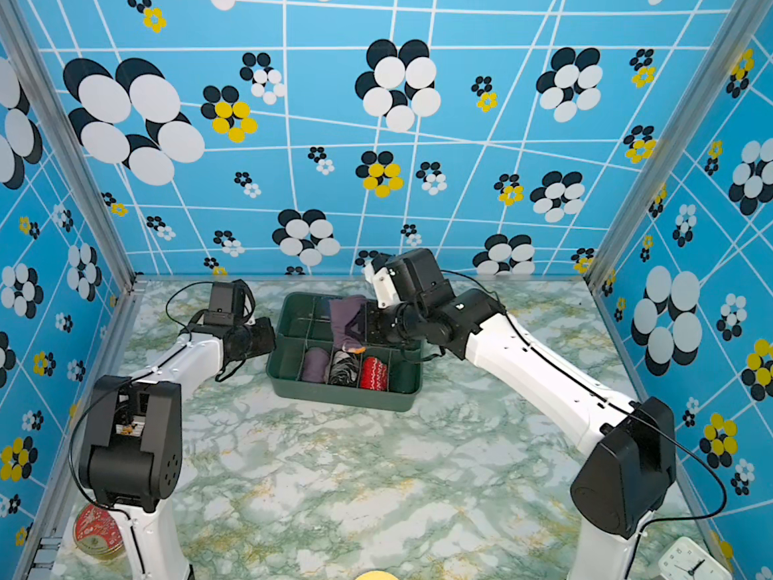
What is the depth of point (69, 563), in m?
0.814
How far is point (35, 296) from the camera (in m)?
0.900
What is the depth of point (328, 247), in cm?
119.8
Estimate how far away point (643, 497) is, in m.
0.482
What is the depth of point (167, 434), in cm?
52.1
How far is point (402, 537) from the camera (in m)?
0.840
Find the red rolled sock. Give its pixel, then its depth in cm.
(373, 373), 98.1 cm
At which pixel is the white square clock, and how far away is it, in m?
(688, 576), 0.772 m
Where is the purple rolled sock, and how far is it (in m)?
(316, 361), 0.996 m
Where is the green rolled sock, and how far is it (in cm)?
(405, 375), 97.9 cm
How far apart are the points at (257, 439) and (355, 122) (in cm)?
65.1
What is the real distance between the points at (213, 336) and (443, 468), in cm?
50.3
